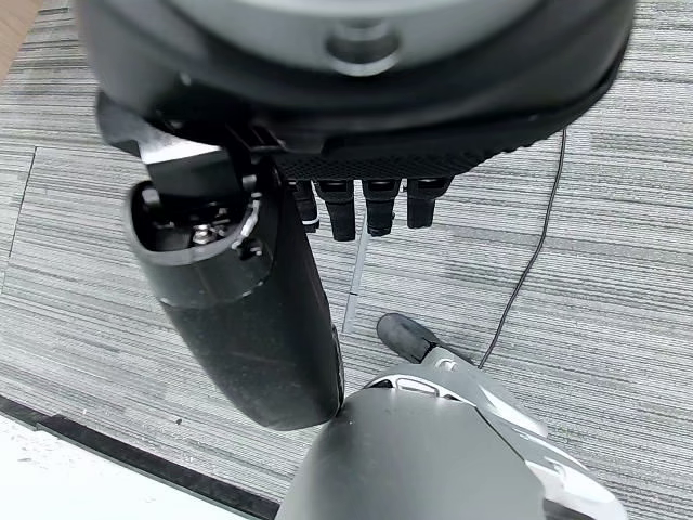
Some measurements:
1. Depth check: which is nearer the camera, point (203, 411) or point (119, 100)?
Point (119, 100).
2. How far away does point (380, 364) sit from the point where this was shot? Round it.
58 centimetres.
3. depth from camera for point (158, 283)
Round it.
7 centimetres.
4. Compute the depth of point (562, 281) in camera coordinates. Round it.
52 centimetres.
